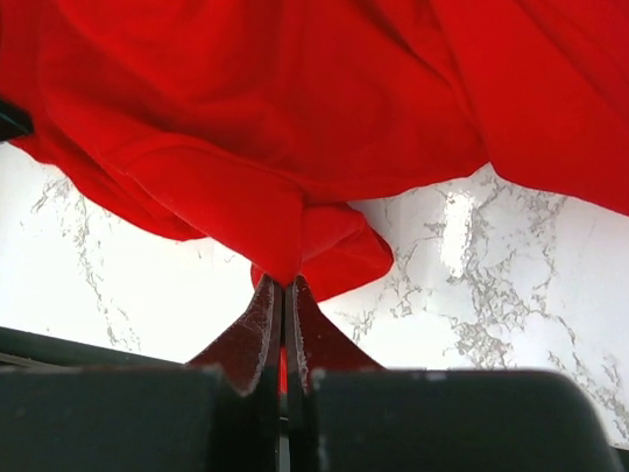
Question: The spot at (603, 236) is how far from the spot at (500, 75), in centimetres? Answer in a sentence.
Answer: The actual distance between the spot at (500, 75) and the spot at (603, 236) is close to 10.9 cm.

Question: What's the camera depth reading for the spot at (587, 5), in centimetres? Tell me briefly.
Answer: The depth at the spot at (587, 5) is 20.5 cm.

Question: Can you tell how far the spot at (587, 106) is from the camera, in centimetres? Answer in a sentence.
Answer: From the viewpoint of this photo, the spot at (587, 106) is 20.3 cm away.

Question: What's the distance to the spot at (500, 75) from the camera position, in centimetres? Answer in a sentence.
Answer: The distance between the camera and the spot at (500, 75) comes out to 21.1 cm.

Question: Camera distance of the spot at (126, 247), in centimetres? Answer in a sentence.
Answer: The spot at (126, 247) has a depth from the camera of 30.2 cm.

Question: For this image, determine the depth of the spot at (150, 403). I need it in centimetres. Answer in a sentence.
Answer: In this image, the depth of the spot at (150, 403) is roughly 3.2 cm.

